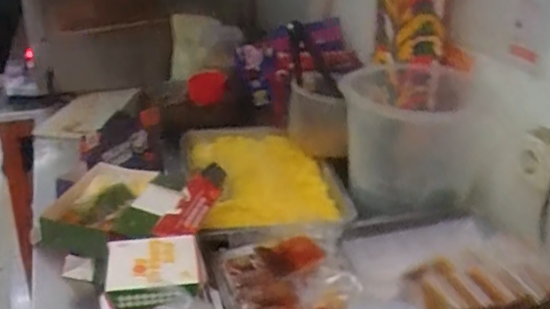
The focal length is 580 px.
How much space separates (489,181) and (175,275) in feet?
2.002

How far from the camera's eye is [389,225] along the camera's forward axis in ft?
3.393

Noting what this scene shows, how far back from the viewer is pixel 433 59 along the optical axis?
3.734 feet

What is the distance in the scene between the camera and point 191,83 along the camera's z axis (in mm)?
1568

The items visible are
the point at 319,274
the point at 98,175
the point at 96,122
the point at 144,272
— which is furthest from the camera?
the point at 96,122

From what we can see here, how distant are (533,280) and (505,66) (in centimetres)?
38.9

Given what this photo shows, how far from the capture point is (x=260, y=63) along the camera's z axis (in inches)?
61.48

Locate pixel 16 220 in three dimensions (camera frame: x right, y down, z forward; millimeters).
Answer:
(-955, 244, 2138)

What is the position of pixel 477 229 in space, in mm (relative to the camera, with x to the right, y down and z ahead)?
(362, 134, 1033)

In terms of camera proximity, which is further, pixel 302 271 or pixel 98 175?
pixel 98 175

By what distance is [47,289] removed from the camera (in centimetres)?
95.4

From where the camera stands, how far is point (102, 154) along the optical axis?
1042 millimetres

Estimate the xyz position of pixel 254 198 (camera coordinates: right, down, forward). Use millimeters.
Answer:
(-38, 81, 1062)

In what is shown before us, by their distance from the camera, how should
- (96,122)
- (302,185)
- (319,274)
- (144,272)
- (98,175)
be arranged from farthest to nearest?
(96,122) > (302,185) > (98,175) > (319,274) > (144,272)

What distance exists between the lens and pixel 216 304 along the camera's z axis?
76.9 centimetres

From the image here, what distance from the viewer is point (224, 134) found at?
1366 millimetres

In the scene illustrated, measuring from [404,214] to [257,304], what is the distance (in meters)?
0.388

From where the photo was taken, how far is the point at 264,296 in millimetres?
804

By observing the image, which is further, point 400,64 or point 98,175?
point 400,64

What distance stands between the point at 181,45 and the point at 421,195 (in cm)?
81.9

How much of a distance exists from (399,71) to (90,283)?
2.305 ft

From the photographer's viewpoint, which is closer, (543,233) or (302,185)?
(543,233)

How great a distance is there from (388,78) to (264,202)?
0.340 metres
